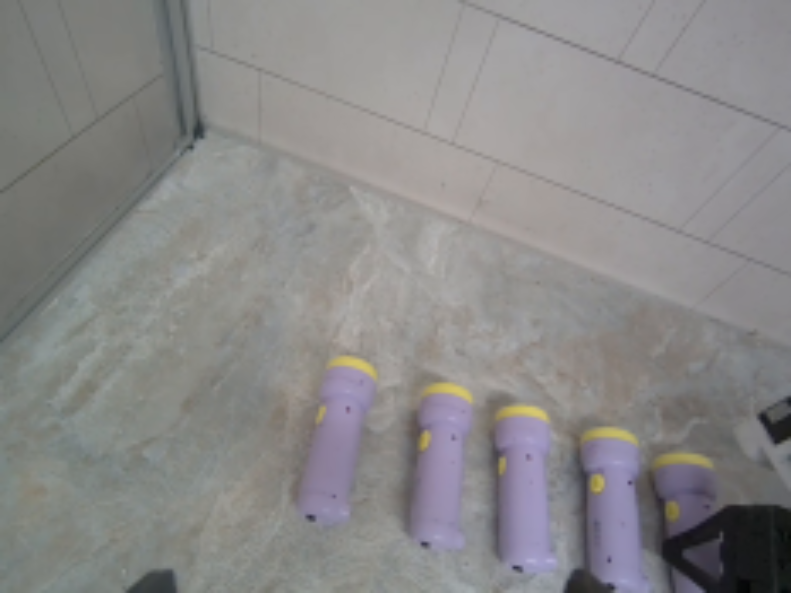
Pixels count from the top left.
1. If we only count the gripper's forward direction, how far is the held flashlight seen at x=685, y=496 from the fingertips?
~7.7 inches
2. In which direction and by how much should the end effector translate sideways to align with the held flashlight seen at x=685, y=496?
10.8 inches right
